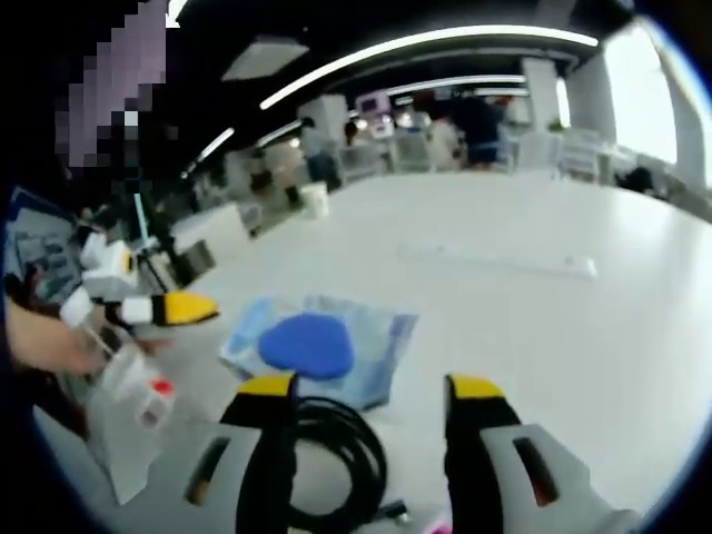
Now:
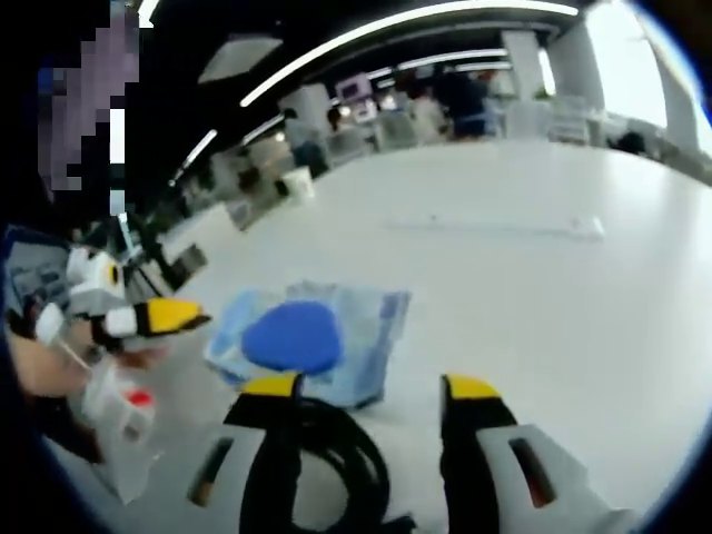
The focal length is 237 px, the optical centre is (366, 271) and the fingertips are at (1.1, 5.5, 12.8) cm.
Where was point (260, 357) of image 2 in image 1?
[276, 360]
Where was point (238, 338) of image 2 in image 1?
[255, 341]
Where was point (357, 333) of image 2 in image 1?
[367, 345]
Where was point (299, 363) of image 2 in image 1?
[311, 369]
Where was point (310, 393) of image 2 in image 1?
[320, 394]
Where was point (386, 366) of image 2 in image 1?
[393, 375]
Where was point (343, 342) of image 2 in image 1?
[354, 353]
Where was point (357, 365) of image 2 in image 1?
[366, 373]
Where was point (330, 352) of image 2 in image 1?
[343, 361]
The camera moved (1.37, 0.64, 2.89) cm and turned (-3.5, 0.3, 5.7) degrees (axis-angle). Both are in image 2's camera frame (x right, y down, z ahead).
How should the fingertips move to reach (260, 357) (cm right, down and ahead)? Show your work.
Same point in image 1: (276, 360)
Lens distortion: too large to triangulate
Estimated depth ≈ 18.8 cm
Right of the camera ≈ -9.6 cm
Down from the camera ≈ 7.8 cm
From the fingertips = (right, down, depth) − fingertips = (-9.6, 7.8, 18.8) − (1.1, 5.5, 12.8) = (-10.7, 2.3, 6.0) cm
Would closing now pinch that exact spot? no
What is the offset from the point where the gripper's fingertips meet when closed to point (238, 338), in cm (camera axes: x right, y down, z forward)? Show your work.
Same point in image 1: (255, 341)
Lens distortion: too large to triangulate
Estimated depth ≈ 22.0 cm
Right of the camera ≈ -13.8 cm
Down from the camera ≈ 7.3 cm
From the fingertips = (right, down, depth) − fingertips = (-13.8, 7.3, 22.0) − (1.1, 5.5, 12.8) = (-14.9, 1.8, 9.2) cm
Would closing now pinch that exact spot? no
